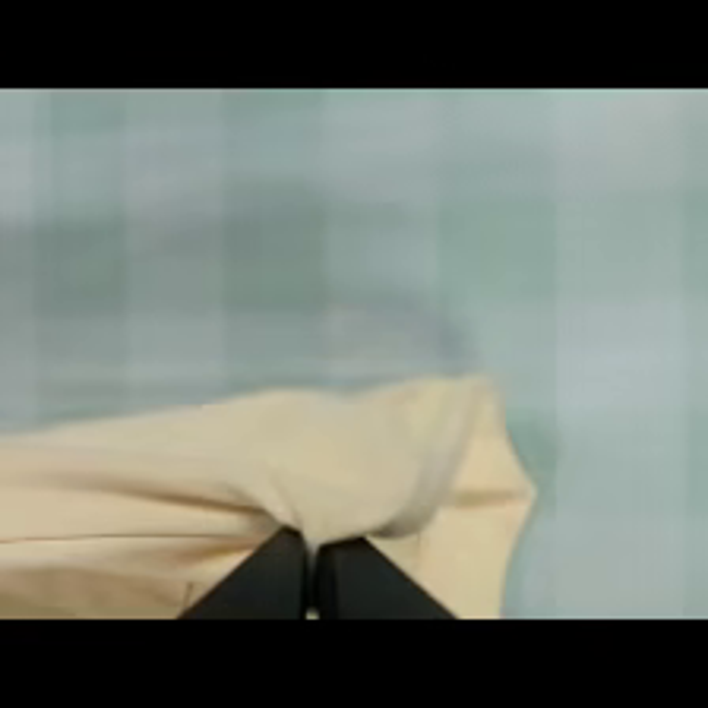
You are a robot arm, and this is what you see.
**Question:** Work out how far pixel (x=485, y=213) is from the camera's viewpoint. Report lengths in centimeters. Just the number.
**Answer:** 24.9

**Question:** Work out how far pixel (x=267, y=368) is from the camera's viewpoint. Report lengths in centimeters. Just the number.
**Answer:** 26.6

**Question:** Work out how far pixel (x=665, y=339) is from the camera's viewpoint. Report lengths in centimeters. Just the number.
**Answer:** 23.9

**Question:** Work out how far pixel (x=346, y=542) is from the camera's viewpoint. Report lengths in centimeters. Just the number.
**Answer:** 17.4

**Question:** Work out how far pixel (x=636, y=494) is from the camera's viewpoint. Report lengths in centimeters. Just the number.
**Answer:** 24.2

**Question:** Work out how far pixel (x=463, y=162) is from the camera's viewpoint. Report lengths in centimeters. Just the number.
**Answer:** 25.0

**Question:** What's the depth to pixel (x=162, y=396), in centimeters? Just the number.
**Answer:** 27.5

